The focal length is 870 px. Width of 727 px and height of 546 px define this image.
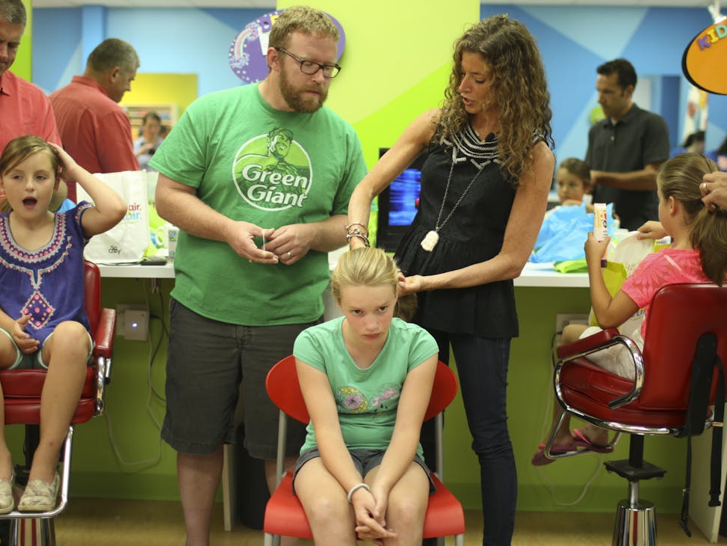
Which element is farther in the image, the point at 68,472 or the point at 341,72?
the point at 341,72

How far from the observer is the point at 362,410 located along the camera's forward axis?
6.96 ft

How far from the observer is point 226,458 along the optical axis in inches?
123

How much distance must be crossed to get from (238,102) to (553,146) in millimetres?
906

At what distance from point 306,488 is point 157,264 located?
130 centimetres

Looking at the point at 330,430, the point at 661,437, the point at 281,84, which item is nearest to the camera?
the point at 330,430

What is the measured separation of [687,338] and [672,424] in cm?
25

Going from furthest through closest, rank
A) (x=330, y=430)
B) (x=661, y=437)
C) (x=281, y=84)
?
(x=661, y=437)
(x=281, y=84)
(x=330, y=430)

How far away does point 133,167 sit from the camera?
11.6 ft

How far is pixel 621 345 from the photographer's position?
229 centimetres

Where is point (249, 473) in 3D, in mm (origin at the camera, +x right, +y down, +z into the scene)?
(-412, 729, 3175)

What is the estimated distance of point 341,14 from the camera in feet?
11.3

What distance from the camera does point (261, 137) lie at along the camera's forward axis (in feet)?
8.16

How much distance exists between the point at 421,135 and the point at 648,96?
5.43 feet

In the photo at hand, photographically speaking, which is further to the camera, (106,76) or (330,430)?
(106,76)

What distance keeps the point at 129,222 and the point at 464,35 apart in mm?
1411

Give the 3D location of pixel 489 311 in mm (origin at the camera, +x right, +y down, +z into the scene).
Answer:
(340, 104, 2340)

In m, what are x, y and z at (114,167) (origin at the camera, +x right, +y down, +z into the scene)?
(-0.99, -0.42, 3.48)

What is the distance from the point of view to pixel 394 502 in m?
1.93

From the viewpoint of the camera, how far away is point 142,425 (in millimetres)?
3461

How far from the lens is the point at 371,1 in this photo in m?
3.43

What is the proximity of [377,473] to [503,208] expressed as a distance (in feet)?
2.59
